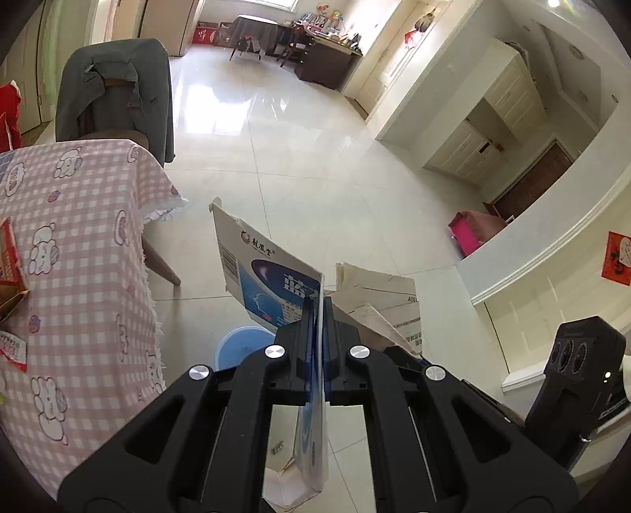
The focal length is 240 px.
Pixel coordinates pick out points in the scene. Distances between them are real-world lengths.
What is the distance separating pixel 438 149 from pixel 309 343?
3.170m

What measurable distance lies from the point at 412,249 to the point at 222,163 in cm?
143.2

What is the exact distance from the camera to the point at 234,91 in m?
2.017

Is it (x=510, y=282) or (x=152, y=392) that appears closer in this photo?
(x=152, y=392)

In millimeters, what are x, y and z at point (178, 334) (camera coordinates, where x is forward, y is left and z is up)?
(786, 534, -349)

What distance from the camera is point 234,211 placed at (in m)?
1.227

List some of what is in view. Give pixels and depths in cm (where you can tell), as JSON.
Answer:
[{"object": "bench", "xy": [87, 245]}, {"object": "glossy tiled floor", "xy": [316, 158], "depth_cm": 183.1}, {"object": "blue bin", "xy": [241, 349], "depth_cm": 76.2}, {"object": "flattened blue-and-white medicine carton", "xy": [268, 272], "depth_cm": 14.4}]

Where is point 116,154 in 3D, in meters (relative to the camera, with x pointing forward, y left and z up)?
(0.289, 0.343, 0.152)

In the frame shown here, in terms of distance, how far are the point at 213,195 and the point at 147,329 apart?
1.049 meters

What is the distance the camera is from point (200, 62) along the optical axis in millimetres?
2220

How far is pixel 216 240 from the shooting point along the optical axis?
1088 millimetres

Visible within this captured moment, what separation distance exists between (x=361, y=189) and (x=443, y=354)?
4.383ft

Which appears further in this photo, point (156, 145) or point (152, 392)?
point (156, 145)

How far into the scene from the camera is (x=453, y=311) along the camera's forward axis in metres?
1.535

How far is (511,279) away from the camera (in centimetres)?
140.4

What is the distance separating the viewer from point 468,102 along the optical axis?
6.824 feet

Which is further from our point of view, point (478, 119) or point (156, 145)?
point (478, 119)

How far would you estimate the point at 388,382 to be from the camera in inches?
2.42
